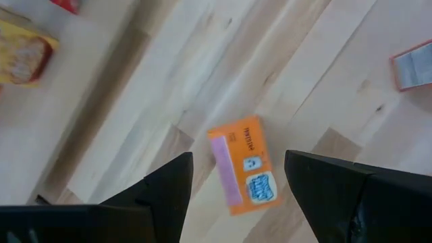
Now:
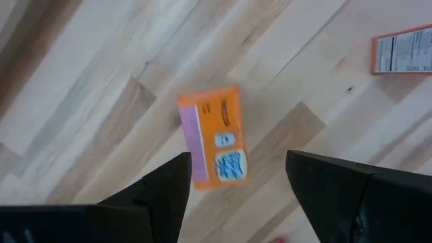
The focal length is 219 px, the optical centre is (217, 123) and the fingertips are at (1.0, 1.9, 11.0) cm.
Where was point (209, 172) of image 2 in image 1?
[243, 195]
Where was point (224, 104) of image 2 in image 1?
[247, 131]
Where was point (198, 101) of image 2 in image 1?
[225, 132]
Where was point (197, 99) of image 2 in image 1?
[224, 130]
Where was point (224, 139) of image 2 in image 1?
[251, 163]
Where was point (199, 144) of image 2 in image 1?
[230, 170]
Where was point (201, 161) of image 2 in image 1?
[234, 186]
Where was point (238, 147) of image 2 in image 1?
[265, 169]
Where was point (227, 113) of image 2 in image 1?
[251, 138]
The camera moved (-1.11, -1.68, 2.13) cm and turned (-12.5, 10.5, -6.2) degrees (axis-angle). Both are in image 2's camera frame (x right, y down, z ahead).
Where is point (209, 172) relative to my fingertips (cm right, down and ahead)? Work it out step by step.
Same point in image 1: (243, 195)
Lens distortion: small
Corrected for the turn = (243, 195) rotated by (12.5, -10.5, 6.2) degrees = (197, 145)
Disparity in y = 145 − 172 = -27 px
Pixels from centre = 145 − 123 = 22 px
Depth = (focal length × move down − pixels from centre × move ahead) / disparity = (219 × (-1.68) − 22 × 2.13) / (-27) = (-367.92 − 46.86) / (-27) = -414.78 / (-27) = 15.4 cm
Right of the camera = (x − centre x) × depth / focal length = (209 − 217) × 15.4 / 219 = -0.6 cm
Down from the camera = (y − centre y) × depth / focal length = (172 − 123) × 15.4 / 219 = 3.4 cm
Offset = (right, down, depth) − fingertips = (-0.6, 3.4, 15.4) − (1.0, 1.9, 11.0) = (-1.6, 1.5, 4.4) cm
Between the fingers? no
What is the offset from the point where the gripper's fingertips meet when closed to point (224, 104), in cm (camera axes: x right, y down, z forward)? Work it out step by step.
Same point in image 1: (247, 131)
Lens distortion: small
Corrected for the turn = (247, 131) rotated by (12.5, -10.5, 6.2) degrees = (208, 84)
Disparity in y = 84 − 104 = -20 px
Pixels from centre = 84 − 123 = -39 px
Depth = (focal length × move down − pixels from centre × move ahead) / disparity = (219 × (-1.68) − (-39) × 2.13) / (-20) = (-367.92 − (-83.07)) / (-20) = -284.85 / (-20) = 14.2 cm
Right of the camera = (x − centre x) × depth / focal length = (224 − 217) × 14.2 / 219 = 0.5 cm
Down from the camera = (y − centre y) × depth / focal length = (104 − 123) × 14.2 / 219 = -1.2 cm
Offset = (right, down, depth) − fingertips = (0.5, -1.2, 14.2) − (1.0, 1.9, 11.0) = (-0.5, -3.1, 3.2) cm
Between the fingers? no
